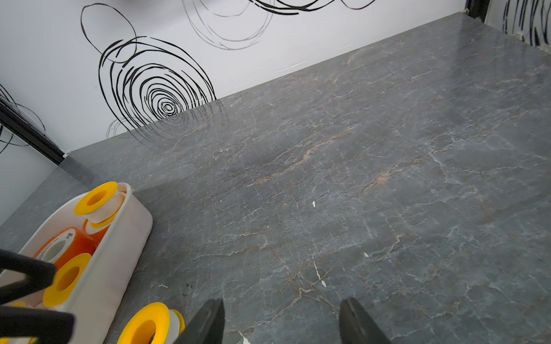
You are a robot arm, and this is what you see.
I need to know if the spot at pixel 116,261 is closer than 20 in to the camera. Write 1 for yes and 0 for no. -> 1
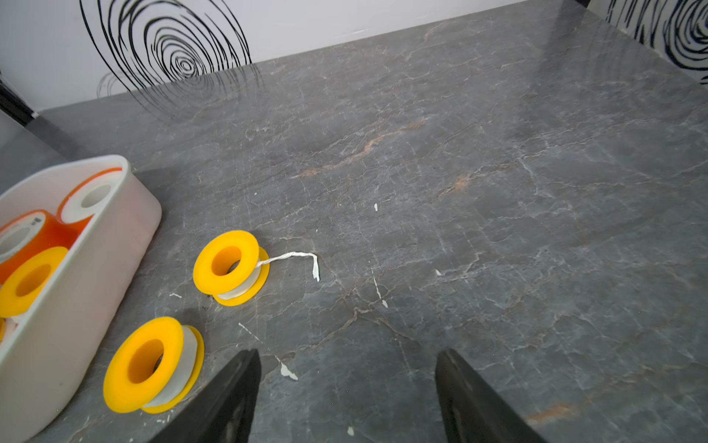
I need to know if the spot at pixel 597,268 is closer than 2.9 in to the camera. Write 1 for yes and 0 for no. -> 0
